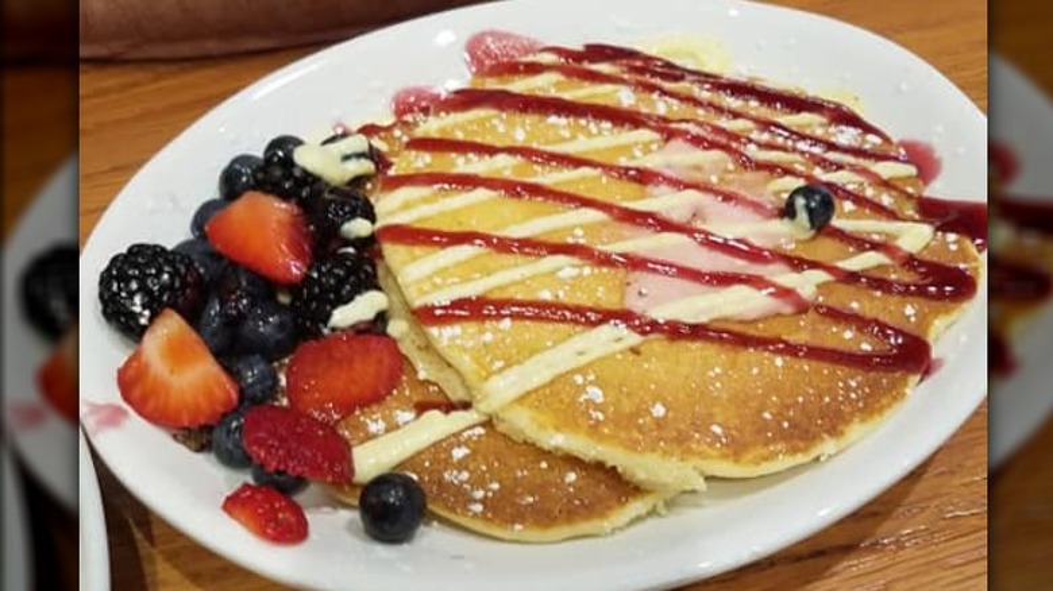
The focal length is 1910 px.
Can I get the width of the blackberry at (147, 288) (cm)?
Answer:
2.5
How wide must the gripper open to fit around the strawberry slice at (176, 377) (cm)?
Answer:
2.6
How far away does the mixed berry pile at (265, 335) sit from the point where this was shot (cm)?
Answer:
45.5
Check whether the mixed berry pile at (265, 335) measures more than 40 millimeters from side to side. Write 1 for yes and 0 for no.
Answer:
1
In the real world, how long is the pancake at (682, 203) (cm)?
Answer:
13.9
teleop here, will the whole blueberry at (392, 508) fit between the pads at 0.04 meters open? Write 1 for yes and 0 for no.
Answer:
1
